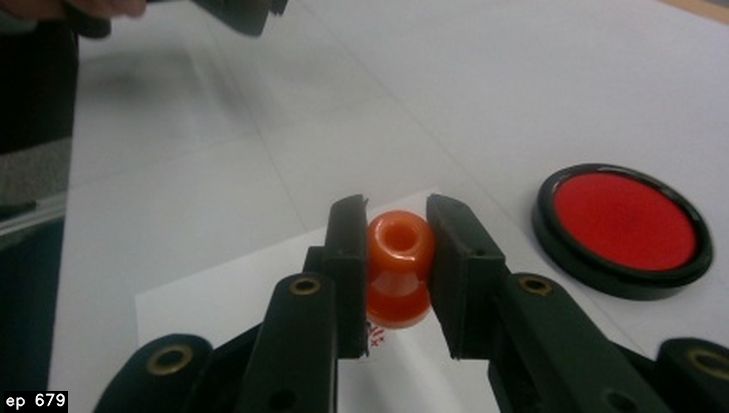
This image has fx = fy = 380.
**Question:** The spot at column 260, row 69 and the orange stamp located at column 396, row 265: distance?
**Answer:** 243 mm

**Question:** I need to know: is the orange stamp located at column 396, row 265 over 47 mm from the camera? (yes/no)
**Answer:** yes

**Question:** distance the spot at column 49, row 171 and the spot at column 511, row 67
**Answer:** 1418 mm

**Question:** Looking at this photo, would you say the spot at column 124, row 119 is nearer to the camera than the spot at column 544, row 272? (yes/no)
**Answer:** no

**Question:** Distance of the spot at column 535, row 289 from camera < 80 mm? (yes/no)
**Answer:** yes

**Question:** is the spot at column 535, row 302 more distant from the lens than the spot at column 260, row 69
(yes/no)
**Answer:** no

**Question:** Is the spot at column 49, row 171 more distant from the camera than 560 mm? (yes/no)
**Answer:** yes

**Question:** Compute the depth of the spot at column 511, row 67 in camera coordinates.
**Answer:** 275 mm

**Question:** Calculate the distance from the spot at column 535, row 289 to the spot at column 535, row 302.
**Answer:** 4 mm

